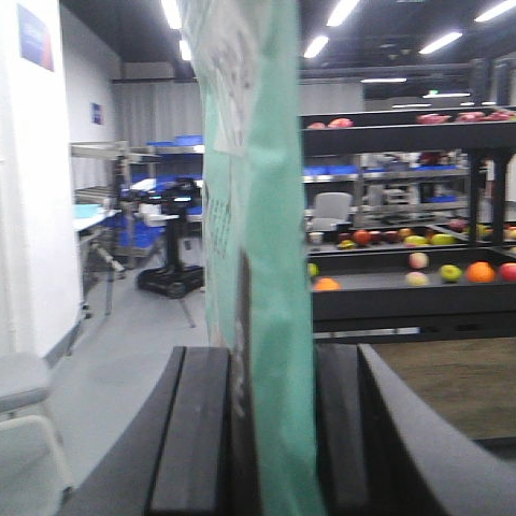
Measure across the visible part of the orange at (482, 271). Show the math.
Physical size ~ 9.6 cm
Opposite edges: (466, 271), (493, 271)
Apparent size = 493 - 466 = 27 px
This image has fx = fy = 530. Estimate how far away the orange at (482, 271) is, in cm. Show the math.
Distance from the camera = focal length * physical size / apparent size = 530 * 9.6 / 27 = 188.4 cm
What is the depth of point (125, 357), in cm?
322.9
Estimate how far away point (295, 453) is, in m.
0.088
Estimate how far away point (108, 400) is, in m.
2.654
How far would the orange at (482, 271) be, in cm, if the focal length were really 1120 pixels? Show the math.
Distance from the camera = focal length * physical size / apparent size = 1120 * 9.6 / 27 = 398.2 cm
